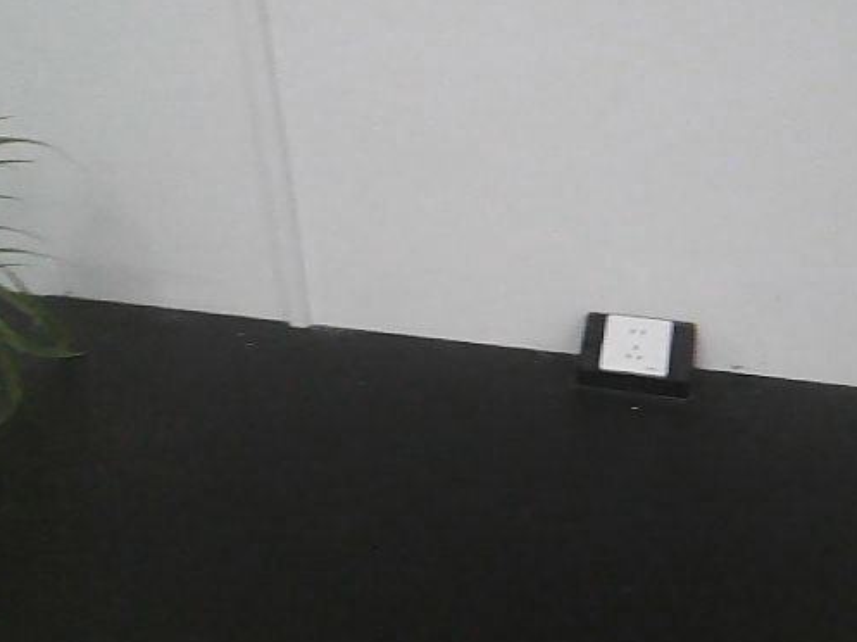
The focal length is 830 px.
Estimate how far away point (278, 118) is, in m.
1.089
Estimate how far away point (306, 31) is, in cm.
103.3
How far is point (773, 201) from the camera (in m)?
1.023
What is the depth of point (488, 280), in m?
1.131
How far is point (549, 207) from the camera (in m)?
1.074
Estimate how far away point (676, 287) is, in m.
1.084
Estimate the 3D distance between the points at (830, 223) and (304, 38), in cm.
68.9
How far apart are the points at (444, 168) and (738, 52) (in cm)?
38.5
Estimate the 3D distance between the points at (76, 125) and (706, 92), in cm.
83.3
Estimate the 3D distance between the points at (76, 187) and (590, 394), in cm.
77.6
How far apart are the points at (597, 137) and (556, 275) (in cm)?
19.0
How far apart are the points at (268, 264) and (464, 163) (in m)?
0.331
